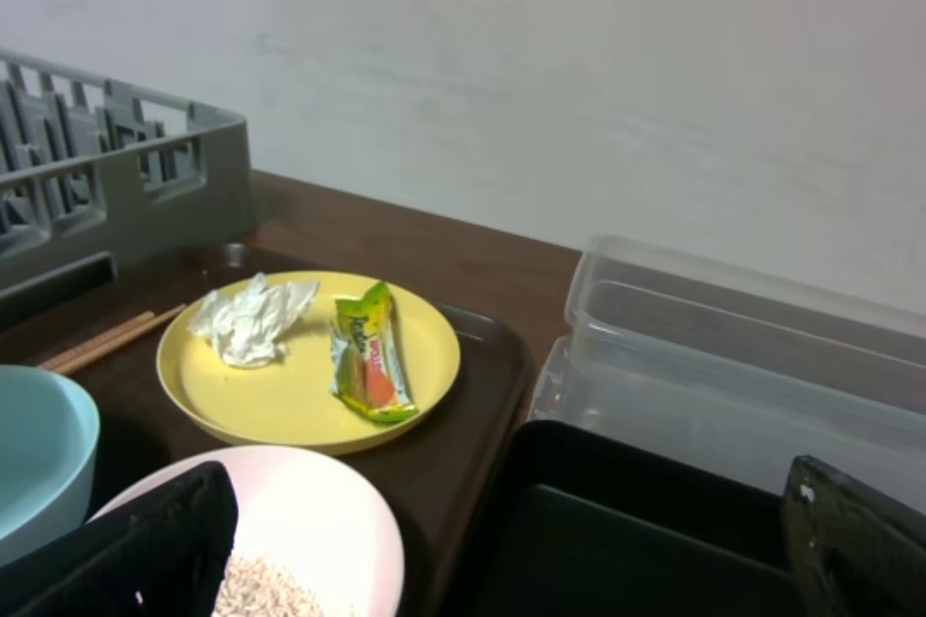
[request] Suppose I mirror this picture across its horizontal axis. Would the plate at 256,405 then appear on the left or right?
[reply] left
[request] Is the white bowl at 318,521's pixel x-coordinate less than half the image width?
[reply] yes
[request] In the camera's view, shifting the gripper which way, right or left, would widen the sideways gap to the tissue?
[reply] right
